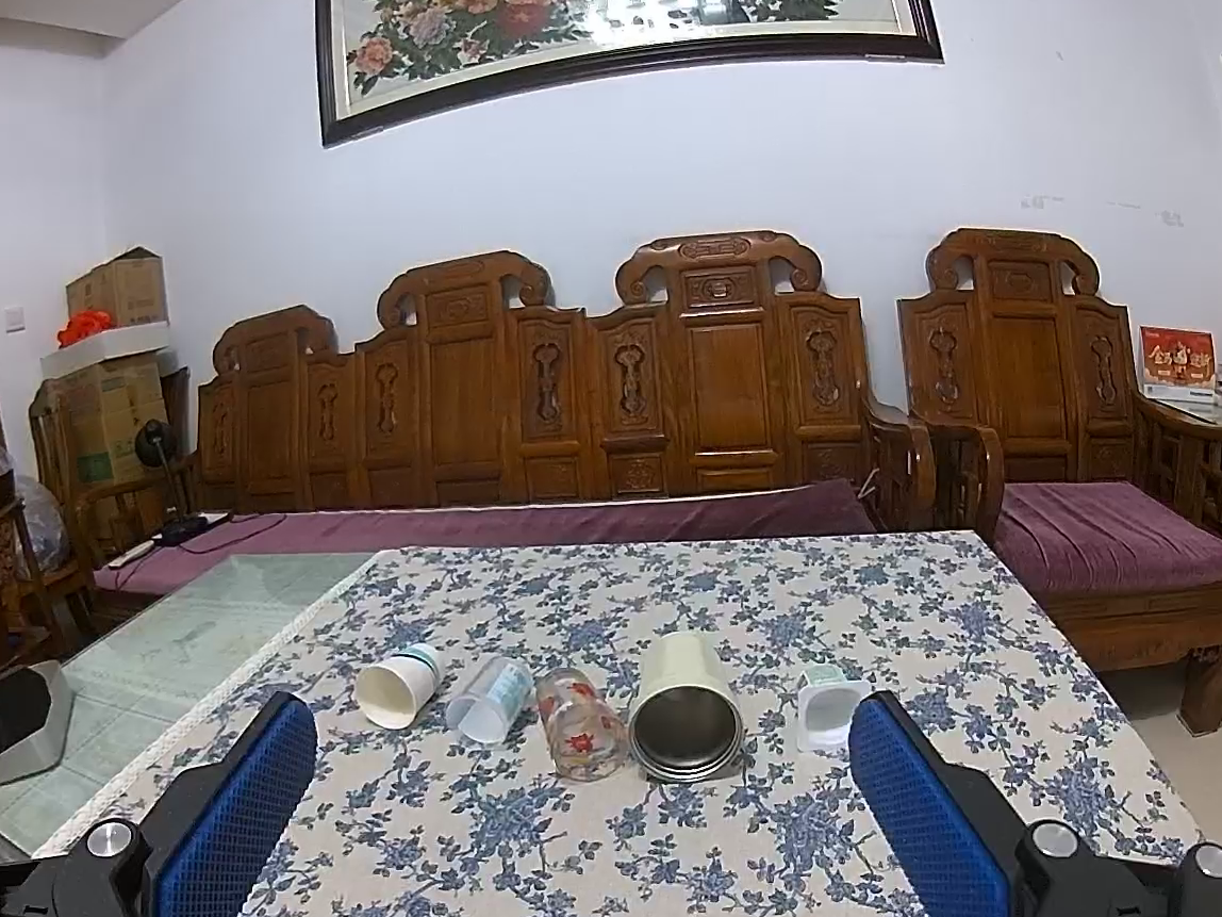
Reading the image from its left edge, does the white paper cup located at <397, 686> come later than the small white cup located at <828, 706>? no
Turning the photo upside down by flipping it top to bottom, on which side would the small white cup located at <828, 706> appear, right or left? right
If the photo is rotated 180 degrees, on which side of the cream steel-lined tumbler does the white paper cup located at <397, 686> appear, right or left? right
